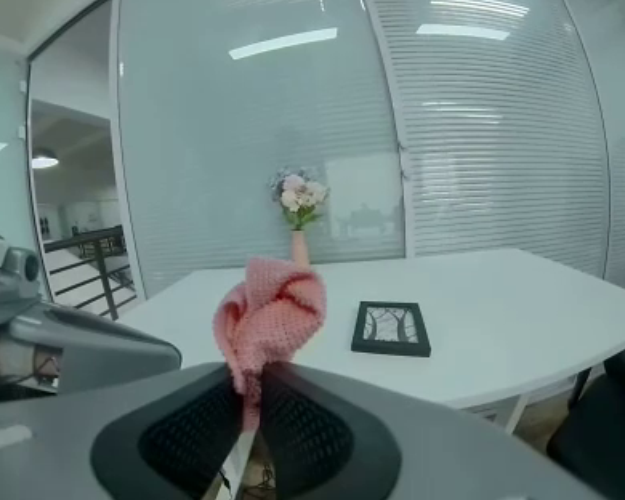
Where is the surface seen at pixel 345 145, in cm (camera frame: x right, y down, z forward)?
(11.9, -34.6, 78.0)

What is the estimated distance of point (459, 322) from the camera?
1.347 feet

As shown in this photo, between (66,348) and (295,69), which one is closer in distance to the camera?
(66,348)

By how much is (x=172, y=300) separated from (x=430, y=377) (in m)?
0.59

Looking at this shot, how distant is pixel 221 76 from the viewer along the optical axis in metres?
0.73

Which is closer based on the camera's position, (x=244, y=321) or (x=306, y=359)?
(x=244, y=321)

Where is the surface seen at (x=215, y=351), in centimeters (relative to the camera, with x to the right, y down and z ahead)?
(-15.1, 16.9, 35.4)

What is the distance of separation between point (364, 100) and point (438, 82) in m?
0.28

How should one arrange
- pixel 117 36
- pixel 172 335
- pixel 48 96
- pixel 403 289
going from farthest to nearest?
1. pixel 48 96
2. pixel 117 36
3. pixel 403 289
4. pixel 172 335

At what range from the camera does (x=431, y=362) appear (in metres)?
0.32

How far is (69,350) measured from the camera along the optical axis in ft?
0.24

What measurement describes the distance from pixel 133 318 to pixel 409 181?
89.7 centimetres

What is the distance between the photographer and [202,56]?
0.71 metres

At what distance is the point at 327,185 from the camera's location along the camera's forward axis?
2.658ft

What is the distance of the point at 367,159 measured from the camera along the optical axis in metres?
0.79

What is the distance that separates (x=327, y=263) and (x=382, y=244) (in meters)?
0.20

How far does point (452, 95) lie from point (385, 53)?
0.27m

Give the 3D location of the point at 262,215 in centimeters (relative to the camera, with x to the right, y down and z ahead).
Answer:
(-17.6, -12.3, 83.4)

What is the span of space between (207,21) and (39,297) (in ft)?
3.72

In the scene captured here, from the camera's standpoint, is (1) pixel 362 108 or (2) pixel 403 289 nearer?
(2) pixel 403 289

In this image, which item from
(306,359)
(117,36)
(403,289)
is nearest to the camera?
(306,359)

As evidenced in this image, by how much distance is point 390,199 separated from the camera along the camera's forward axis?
2.672 ft

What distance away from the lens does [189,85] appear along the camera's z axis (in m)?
0.73
